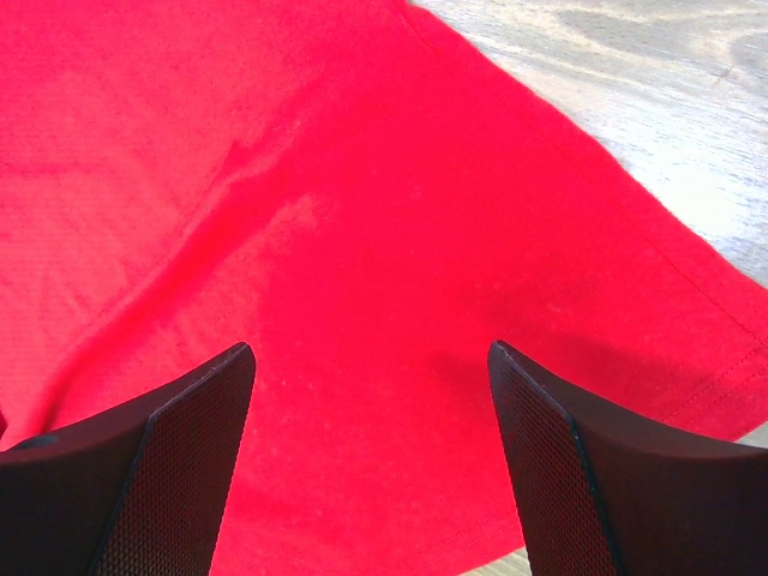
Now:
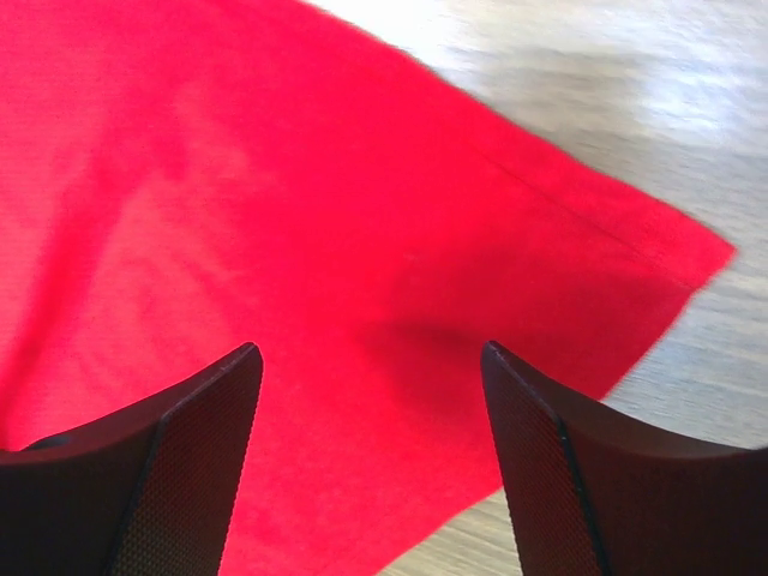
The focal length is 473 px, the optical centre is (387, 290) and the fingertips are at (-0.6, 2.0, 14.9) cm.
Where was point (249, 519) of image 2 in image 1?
[313, 517]
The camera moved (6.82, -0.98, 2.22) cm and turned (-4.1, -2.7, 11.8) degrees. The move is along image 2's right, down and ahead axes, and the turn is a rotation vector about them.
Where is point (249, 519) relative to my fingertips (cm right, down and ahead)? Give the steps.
Same point in image 1: (313, 517)
Lens distortion: small
With the camera's turn undone = (313, 517) rotated by (4.1, 2.7, -11.8) degrees = (380, 484)
Shift in x = 380 - 249 = 131 px
Pixels from centre = 380 - 387 = -7 px
Depth = (focal length * move right - pixels from centre * move ahead) / shift = (473 * 6.82 - (-7) * 2.22) / 131 = (3225.86 - (-15.54)) / 131 = 3241.4 / 131 = 24.7 cm
Right of the camera = (x - centre x) * depth / focal length = (249 - 387) * 24.7 / 473 = -7.2 cm
Down from the camera = (y - centre y) * depth / focal length = (519 - 290) * 24.7 / 473 = 12.0 cm
Offset = (right, down, depth) - fingertips = (-7.2, 12.0, 24.7) - (-0.6, 2.0, 14.9) = (-6.6, 10.0, 9.8) cm
Would the fingertips close on that exact spot? no
